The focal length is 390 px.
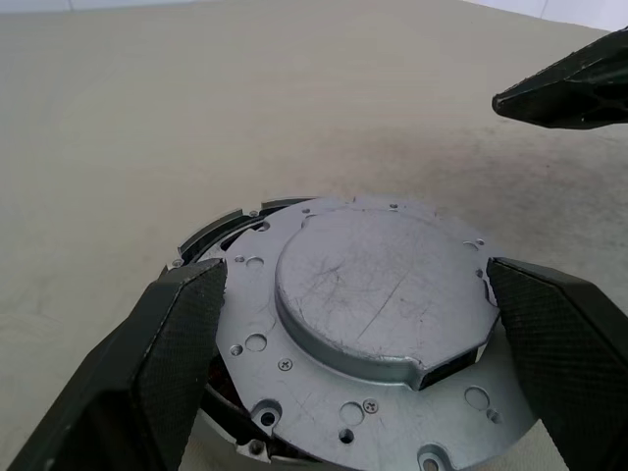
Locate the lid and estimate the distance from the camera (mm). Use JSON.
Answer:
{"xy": [368, 333], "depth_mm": 84}

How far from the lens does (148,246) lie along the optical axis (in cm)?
16.6

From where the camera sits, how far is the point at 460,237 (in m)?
0.117

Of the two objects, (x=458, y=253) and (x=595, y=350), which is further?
(x=458, y=253)

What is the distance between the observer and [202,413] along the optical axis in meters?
0.083

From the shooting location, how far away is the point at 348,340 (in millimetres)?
82

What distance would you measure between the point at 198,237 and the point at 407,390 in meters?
0.082

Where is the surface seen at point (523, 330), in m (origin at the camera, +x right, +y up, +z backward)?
(0.045, -0.020, -0.082)

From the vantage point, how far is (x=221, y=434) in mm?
78

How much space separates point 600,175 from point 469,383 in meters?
0.206

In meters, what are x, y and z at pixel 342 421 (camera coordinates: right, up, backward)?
(0.006, -0.037, -0.078)

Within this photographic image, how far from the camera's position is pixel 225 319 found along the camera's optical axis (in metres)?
0.095

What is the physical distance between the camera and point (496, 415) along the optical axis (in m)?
0.080

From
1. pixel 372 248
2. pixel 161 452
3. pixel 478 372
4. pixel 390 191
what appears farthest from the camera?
pixel 390 191

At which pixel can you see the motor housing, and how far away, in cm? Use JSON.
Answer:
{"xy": [230, 226], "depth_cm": 13.2}

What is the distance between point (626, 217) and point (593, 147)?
0.077 metres

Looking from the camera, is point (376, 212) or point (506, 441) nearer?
point (506, 441)

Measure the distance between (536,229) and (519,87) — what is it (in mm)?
91

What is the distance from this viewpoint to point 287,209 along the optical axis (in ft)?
0.425
